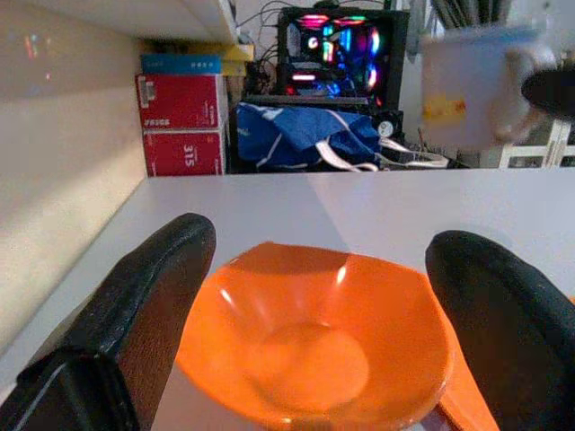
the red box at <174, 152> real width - 8.9 cm
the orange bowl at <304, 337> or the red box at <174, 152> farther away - the red box
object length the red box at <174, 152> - 15.5 cm
